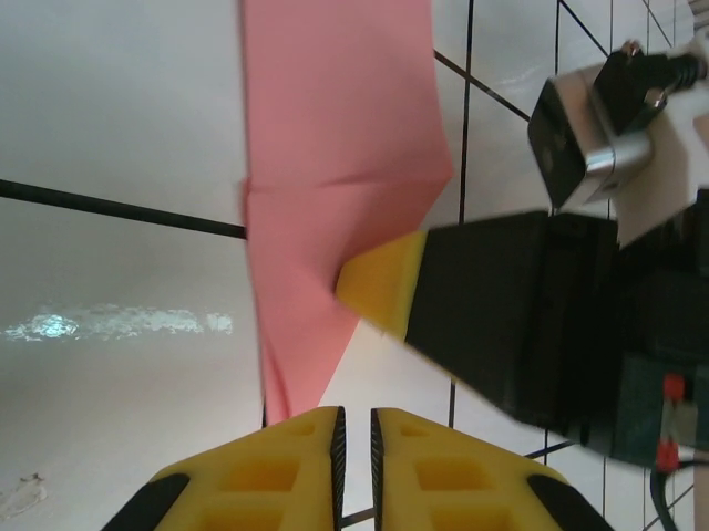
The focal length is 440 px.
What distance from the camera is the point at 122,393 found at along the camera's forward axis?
11.3cm

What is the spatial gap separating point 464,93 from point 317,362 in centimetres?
15.4

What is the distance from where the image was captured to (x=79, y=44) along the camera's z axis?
0.109m

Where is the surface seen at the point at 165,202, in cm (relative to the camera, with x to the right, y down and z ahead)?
(-5.2, -1.8, 12.2)

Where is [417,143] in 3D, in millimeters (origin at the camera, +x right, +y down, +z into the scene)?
(29, -55, 194)

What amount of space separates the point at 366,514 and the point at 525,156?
0.211 m

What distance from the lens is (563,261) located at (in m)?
0.128

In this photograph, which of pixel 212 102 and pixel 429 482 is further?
pixel 212 102

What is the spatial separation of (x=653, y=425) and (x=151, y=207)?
0.132m

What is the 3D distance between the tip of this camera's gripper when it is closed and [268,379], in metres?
0.056

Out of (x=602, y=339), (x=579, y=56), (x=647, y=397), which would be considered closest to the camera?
(x=647, y=397)

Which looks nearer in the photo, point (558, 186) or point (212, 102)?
point (212, 102)

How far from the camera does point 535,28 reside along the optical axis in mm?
273

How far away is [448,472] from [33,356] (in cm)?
9.5

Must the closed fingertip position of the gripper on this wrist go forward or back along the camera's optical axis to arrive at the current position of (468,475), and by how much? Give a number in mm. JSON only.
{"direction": "back", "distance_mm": 24}

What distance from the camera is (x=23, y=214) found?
10.0cm

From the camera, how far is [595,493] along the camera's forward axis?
0.319m

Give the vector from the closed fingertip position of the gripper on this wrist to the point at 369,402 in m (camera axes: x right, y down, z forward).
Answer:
(0.005, 0.018, 0.078)

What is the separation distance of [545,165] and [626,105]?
42 mm

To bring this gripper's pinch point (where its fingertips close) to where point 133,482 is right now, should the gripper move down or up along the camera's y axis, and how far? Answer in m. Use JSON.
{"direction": "down", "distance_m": 0.022}

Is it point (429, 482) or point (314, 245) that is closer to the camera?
point (429, 482)

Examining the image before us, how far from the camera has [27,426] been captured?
0.100 meters

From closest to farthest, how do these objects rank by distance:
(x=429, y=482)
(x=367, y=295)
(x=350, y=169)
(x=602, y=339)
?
1. (x=429, y=482)
2. (x=602, y=339)
3. (x=367, y=295)
4. (x=350, y=169)

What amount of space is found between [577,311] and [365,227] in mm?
81

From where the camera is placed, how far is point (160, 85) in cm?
12.1

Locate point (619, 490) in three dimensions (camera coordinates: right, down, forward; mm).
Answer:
(217, 181, 352)

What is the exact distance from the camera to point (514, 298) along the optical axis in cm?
12.1
